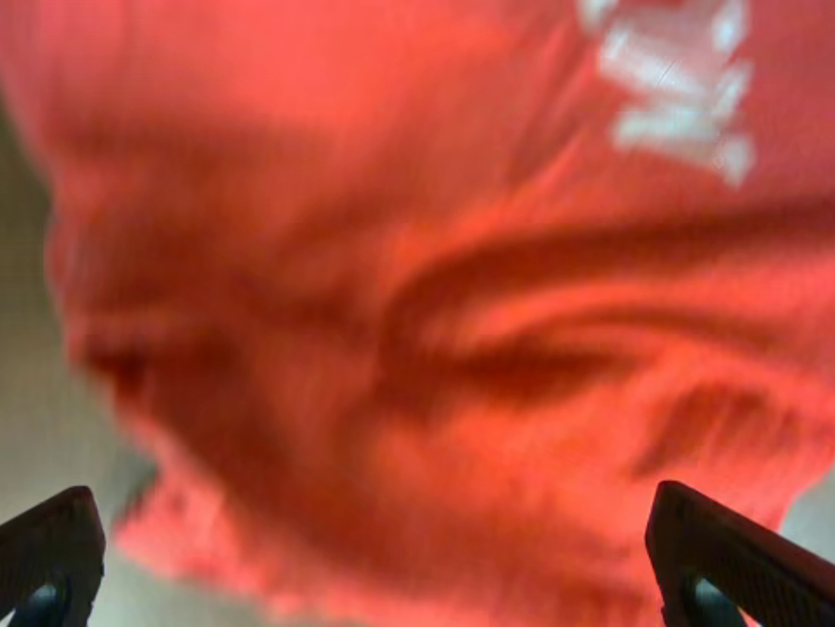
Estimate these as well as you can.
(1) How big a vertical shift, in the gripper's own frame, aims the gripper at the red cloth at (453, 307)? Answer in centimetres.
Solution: Up 0.2 cm.
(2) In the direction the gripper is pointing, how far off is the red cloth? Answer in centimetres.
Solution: 7.7 cm.
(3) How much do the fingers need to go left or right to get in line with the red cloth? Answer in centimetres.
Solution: Right 2.3 cm.
